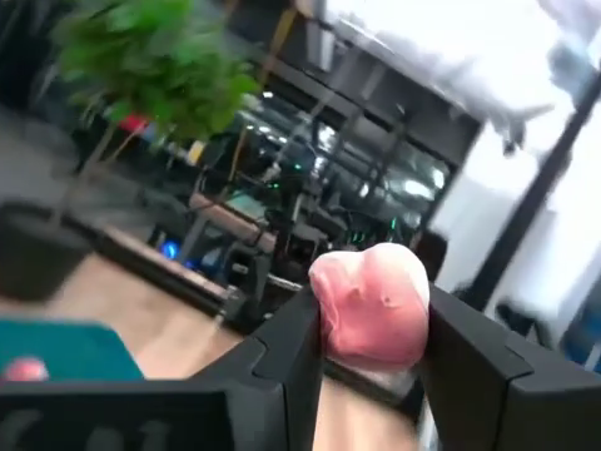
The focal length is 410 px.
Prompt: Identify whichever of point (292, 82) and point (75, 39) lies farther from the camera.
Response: point (292, 82)

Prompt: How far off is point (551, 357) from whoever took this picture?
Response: ~62 mm

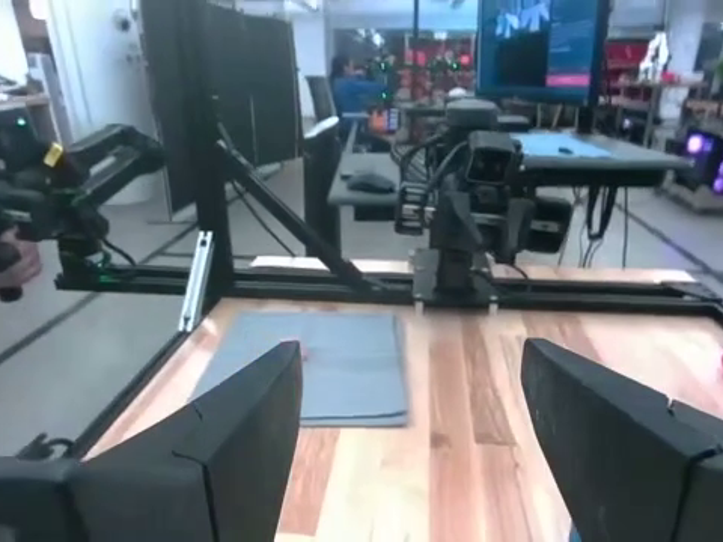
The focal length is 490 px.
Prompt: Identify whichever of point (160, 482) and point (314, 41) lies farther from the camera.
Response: point (314, 41)

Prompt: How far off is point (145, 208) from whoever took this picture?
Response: ~3816 mm

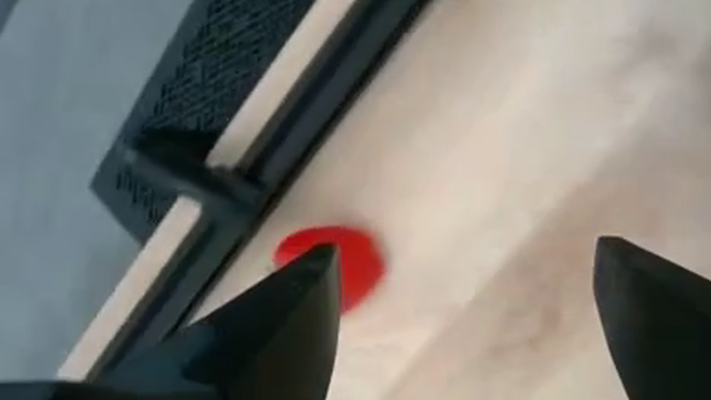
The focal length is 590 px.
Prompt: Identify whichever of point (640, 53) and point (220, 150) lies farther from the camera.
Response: point (220, 150)

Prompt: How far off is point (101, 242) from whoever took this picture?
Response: ~1516 mm

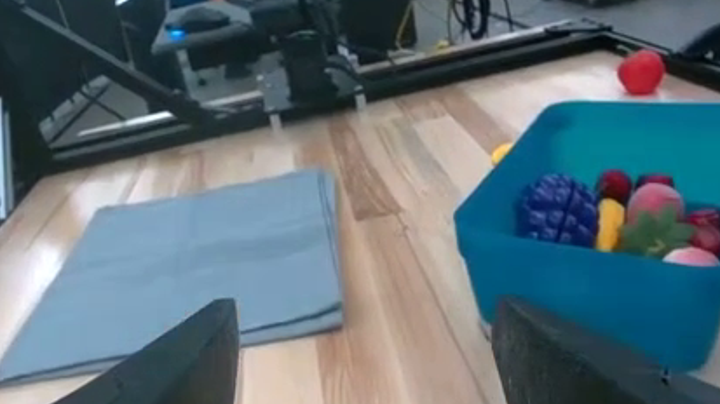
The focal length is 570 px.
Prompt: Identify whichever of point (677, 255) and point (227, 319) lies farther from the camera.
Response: point (677, 255)

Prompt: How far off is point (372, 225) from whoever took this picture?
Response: ~444 mm

